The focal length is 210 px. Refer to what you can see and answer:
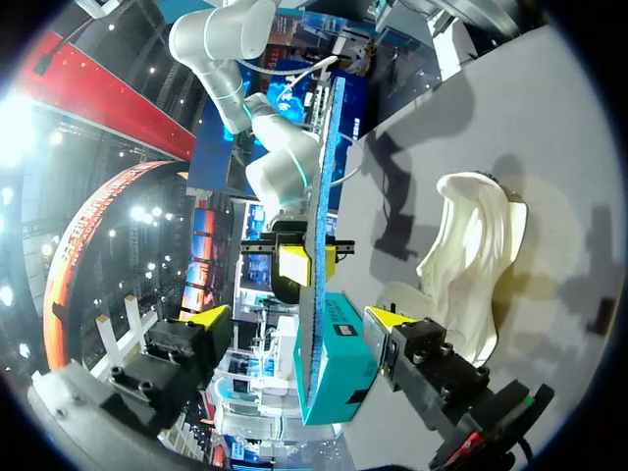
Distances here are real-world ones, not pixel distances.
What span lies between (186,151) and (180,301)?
4.306 meters

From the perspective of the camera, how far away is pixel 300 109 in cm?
221.3

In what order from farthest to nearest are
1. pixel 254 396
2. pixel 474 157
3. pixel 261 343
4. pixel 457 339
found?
1. pixel 261 343
2. pixel 254 396
3. pixel 474 157
4. pixel 457 339

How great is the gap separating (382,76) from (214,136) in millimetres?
2347

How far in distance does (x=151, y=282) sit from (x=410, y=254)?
5876 mm

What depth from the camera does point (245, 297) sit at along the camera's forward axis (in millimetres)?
5592

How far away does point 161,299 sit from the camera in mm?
4603

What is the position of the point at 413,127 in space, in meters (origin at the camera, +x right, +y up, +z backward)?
(0.258, 0.261, -0.407)

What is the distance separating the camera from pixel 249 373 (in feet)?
14.456

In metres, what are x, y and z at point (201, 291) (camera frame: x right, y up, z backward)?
(-3.071, -1.663, -5.360)

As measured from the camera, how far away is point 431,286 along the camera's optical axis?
20.8 cm

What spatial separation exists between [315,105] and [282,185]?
2397 millimetres

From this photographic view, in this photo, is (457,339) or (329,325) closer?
(457,339)

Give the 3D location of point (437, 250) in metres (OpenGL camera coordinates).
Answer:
(0.153, -0.019, -0.210)

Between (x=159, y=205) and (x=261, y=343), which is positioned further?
(x=261, y=343)

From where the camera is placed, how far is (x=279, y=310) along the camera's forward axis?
5621 millimetres

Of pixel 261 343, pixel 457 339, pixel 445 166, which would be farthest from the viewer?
pixel 261 343

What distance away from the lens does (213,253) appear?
5.377 meters

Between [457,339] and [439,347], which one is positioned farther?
[457,339]

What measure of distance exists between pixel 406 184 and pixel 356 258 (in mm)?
316

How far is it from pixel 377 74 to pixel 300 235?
3.245m

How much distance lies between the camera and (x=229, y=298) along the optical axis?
216.31 inches

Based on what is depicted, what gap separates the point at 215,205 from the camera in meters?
5.295
